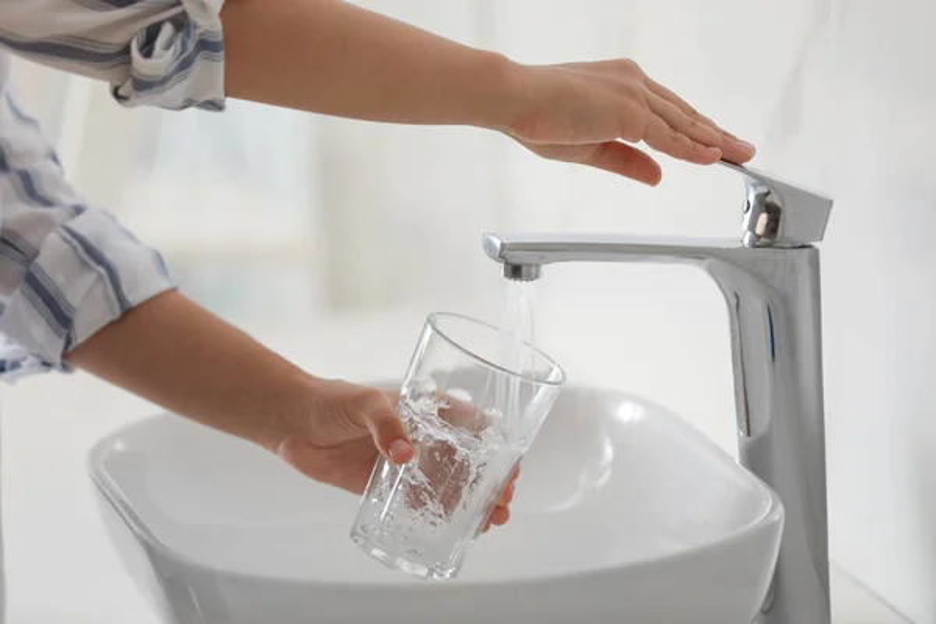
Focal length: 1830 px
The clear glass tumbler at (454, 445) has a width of 7.2 cm.
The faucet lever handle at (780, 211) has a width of 3.7 cm.
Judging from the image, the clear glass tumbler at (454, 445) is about 14.3 cm long.
